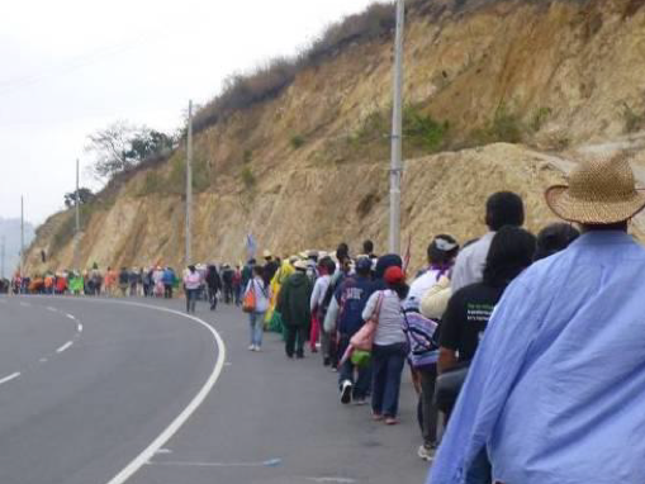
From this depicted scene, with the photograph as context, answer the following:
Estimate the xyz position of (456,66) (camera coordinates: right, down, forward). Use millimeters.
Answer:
(5043, -6590, 47447)

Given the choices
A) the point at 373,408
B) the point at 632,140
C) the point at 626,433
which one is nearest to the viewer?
the point at 626,433

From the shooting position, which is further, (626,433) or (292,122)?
(292,122)

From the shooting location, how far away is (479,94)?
43004 mm

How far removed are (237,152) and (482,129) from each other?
28.9 meters

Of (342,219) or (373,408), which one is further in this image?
(342,219)

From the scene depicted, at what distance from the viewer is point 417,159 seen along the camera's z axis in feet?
135

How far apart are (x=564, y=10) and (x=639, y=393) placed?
37941 millimetres

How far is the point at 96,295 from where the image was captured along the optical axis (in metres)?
65.7

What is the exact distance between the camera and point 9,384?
18447 millimetres

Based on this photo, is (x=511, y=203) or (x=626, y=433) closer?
(x=626, y=433)

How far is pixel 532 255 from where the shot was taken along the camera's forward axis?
6.60 metres

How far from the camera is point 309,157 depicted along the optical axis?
54.5 m

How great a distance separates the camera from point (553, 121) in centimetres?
3833

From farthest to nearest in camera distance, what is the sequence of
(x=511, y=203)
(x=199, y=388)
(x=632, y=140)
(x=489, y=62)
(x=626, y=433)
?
1. (x=489, y=62)
2. (x=632, y=140)
3. (x=199, y=388)
4. (x=511, y=203)
5. (x=626, y=433)

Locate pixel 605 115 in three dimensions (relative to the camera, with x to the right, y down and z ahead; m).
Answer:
(8.10, -3.62, 36.19)

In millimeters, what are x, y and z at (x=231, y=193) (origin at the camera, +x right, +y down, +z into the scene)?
(-4568, -2443, 63408)

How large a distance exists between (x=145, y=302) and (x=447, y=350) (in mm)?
45783

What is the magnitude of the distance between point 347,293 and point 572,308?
11002 millimetres

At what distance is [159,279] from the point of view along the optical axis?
5769 cm

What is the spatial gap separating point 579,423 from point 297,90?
6023 cm

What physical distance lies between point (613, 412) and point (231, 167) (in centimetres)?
6497

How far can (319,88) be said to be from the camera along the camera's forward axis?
61358 mm
